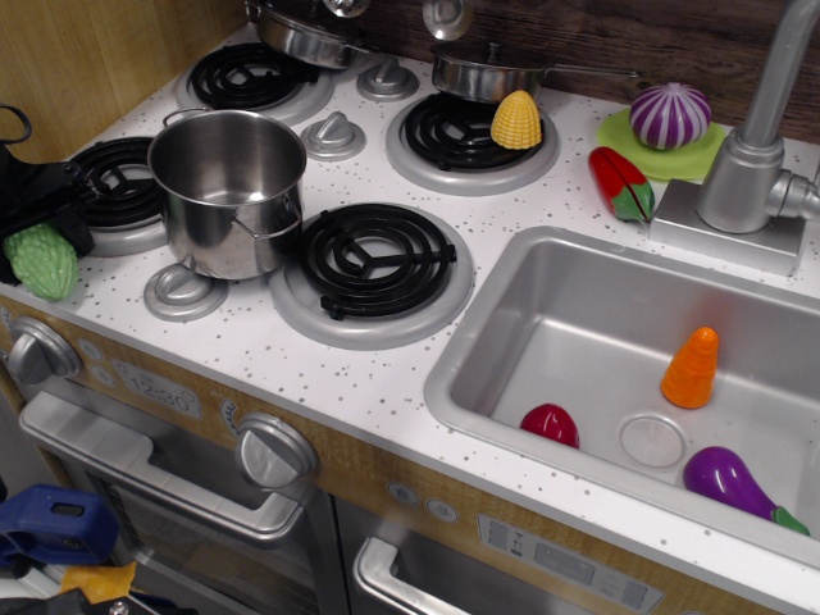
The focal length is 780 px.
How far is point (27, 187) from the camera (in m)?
0.470
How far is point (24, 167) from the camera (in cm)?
47.7
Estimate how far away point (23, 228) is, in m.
0.489
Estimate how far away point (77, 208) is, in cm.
49.3
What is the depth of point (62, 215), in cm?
48.0
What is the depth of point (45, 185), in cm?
46.9
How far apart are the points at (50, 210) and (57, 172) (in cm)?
2.6
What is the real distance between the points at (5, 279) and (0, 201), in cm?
7.2
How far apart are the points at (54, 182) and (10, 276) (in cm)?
8.4
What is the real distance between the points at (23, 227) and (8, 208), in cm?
2.8
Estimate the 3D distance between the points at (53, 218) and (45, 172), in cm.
2.8
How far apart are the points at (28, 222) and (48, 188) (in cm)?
3.3
